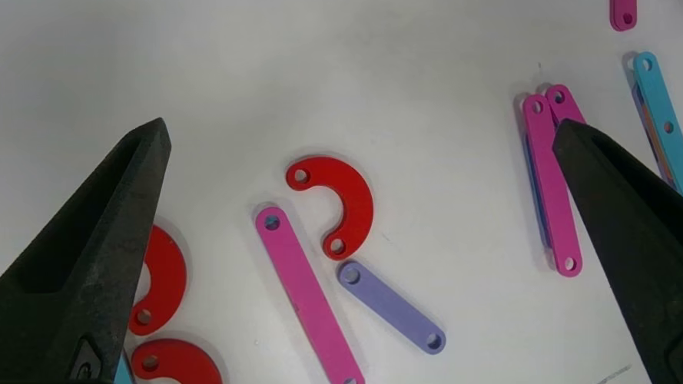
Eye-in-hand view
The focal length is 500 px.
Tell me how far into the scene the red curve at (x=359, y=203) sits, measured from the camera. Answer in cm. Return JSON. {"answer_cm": 32.5}
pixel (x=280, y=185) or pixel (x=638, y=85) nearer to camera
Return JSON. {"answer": "pixel (x=280, y=185)"}
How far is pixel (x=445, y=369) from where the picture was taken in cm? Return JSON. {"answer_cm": 34.4}
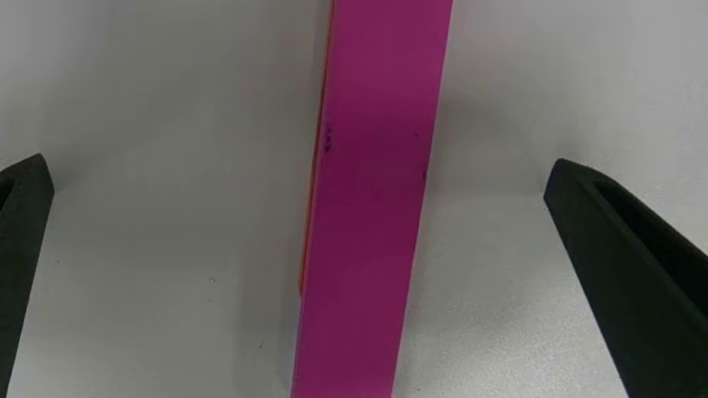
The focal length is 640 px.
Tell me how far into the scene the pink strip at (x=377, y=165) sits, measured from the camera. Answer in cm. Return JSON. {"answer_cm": 11.7}
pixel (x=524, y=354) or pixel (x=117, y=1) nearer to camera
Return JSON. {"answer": "pixel (x=117, y=1)"}
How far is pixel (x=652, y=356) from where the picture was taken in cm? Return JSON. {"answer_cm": 9.7}
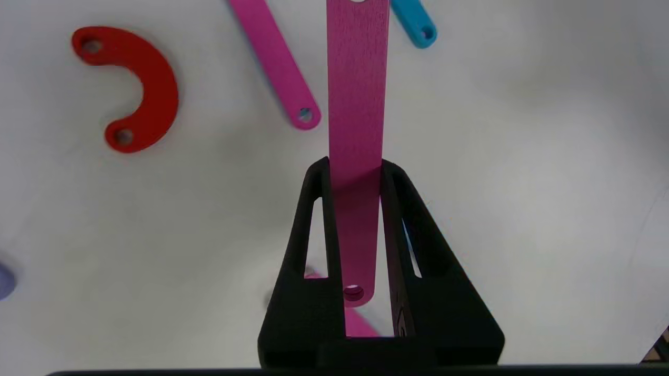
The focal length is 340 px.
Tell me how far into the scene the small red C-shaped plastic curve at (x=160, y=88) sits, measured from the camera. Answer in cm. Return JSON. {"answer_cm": 19.0}
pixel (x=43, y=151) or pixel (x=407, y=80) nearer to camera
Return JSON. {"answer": "pixel (x=43, y=151)"}
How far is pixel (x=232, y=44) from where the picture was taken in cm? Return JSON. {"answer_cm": 20.7}
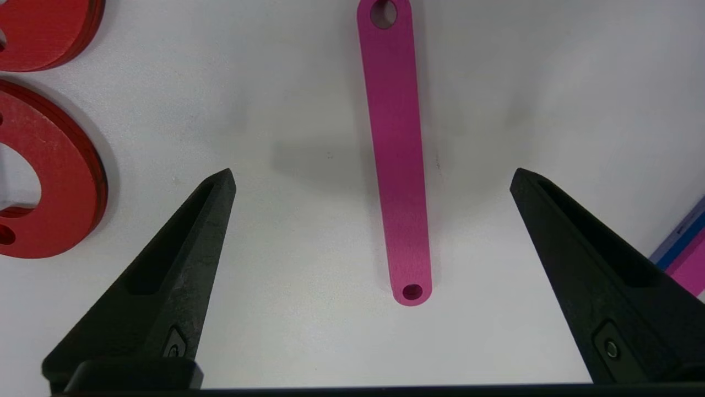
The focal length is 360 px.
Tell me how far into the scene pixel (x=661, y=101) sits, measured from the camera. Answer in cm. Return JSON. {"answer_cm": 13.3}
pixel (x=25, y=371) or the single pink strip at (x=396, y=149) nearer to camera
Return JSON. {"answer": "single pink strip at (x=396, y=149)"}
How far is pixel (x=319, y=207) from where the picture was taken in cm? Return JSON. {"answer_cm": 14.9}
